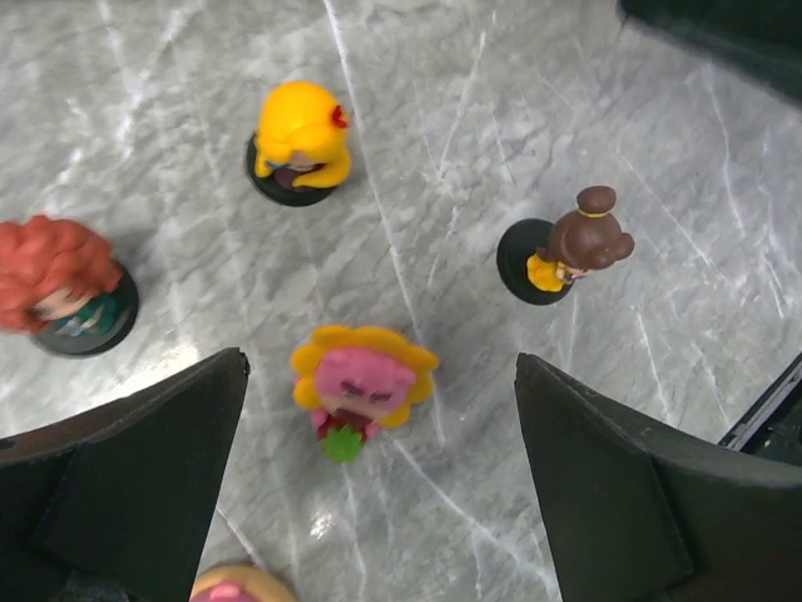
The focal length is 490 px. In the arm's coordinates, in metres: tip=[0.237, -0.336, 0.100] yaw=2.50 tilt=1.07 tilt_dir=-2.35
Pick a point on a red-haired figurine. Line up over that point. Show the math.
Red-haired figurine: pixel (68, 295)
Spot straight below the gripper: (362, 367)
Offset right in the image ≈ -0.105 m
Offset up in the image ≈ 0.023 m
Image right, in the arm's axes = (cos(yaw), sin(yaw)) = (cos(2.50), sin(2.50)) = (-0.801, 0.598)
Image up, in the arm's axes = (-sin(yaw), cos(yaw)) = (-0.598, -0.801)
Move = offset right × image right + offset up × image up = -0.105 × (-0.801, 0.598) + 0.023 × (-0.598, -0.801) = (0.070, -0.081) m
New position = tip + move = (0.237, -0.336) + (0.070, -0.081) = (0.307, -0.417) m
Length of the move = √(0.070² + (-0.081)²) = 0.107 m
Lined up to begin with (within 0.02 m)? 0.107 ≥ 0.02, so no
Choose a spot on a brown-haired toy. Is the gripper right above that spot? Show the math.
Brown-haired toy: pixel (544, 256)
Spot straight below the gripper: (362, 367)
Offset right in the image ≈ 0.093 m
Offset up in the image ≈ 0.056 m
Image right, in the arm's axes = (cos(yaw), sin(yaw)) = (cos(2.50), sin(2.50)) = (-0.801, 0.598)
Image up, in the arm's axes = (-sin(yaw), cos(yaw)) = (-0.598, -0.801)
Move = offset right × image right + offset up × image up = 0.093 × (-0.801, 0.598) + 0.056 × (-0.598, -0.801) = (-0.108, 0.011) m
New position = tip + move = (0.237, -0.336) + (-0.108, 0.011) = (0.129, -0.325) m
Length of the move = √((-0.108)² + 0.011²) = 0.109 m
Lined up (within 0.02 m)? 0.109 ≥ 0.02, so no
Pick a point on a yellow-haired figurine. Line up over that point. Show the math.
Yellow-haired figurine: pixel (298, 157)
Spot straight below the gripper: (362, 367)
Offset right in the image ≈ -0.026 m
Offset up in the image ≈ 0.080 m
Image right, in the arm's axes = (cos(yaw), sin(yaw)) = (cos(2.50), sin(2.50)) = (-0.801, 0.598)
Image up, in the arm's axes = (-sin(yaw), cos(yaw)) = (-0.598, -0.801)
Move = offset right × image right + offset up × image up = -0.026 × (-0.801, 0.598) + 0.080 × (-0.598, -0.801) = (-0.027, -0.080) m
New position = tip + move = (0.237, -0.336) + (-0.027, -0.080) = (0.210, -0.416) m
Length of the move = √((-0.027)² + (-0.080)²) = 0.084 m
Lined up to begin with (within 0.02 m)? 0.084 ≥ 0.02, so no
